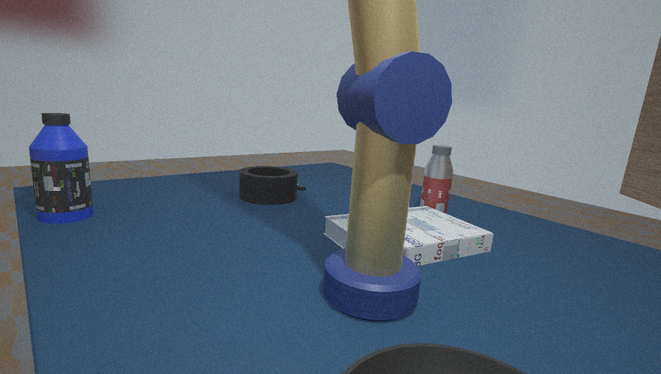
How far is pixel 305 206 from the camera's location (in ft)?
2.117

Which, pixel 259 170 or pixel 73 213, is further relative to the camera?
pixel 259 170

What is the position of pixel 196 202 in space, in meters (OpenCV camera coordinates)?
(-0.226, 0.026, 0.623)

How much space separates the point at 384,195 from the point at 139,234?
337 millimetres

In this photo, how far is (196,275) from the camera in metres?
0.380

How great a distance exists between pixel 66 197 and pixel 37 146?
0.233 ft

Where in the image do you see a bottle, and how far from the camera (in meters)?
(437, 179), 0.588 meters

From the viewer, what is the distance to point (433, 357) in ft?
0.761

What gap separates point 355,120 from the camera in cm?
32.3

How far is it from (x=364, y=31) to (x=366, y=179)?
0.117m

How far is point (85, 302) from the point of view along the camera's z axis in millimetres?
320

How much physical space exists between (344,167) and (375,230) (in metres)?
0.710

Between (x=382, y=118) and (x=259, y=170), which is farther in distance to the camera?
(x=259, y=170)

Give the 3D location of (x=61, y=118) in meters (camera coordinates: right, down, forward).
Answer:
(-0.347, -0.089, 0.478)

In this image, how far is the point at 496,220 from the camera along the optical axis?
2.112 feet

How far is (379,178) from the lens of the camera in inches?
12.19

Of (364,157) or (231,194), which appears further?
(231,194)

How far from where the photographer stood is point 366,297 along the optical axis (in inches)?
12.38
